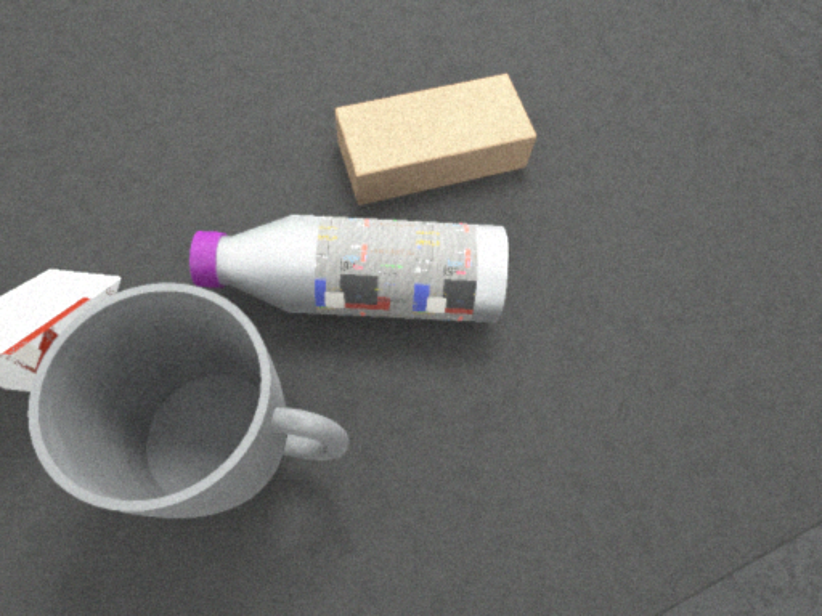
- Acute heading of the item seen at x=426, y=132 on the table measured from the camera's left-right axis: 17°
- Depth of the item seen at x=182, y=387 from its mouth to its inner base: 3.7 in
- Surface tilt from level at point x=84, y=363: 89°
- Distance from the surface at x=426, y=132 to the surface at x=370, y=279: 4.4 in
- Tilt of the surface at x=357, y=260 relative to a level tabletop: 20°
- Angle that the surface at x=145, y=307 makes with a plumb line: 0°
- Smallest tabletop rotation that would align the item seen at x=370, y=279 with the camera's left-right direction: 2°
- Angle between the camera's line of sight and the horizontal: 67°
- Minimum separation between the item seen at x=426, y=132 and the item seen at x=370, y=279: 1.2 in
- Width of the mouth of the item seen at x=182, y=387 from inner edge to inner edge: 3.2 in
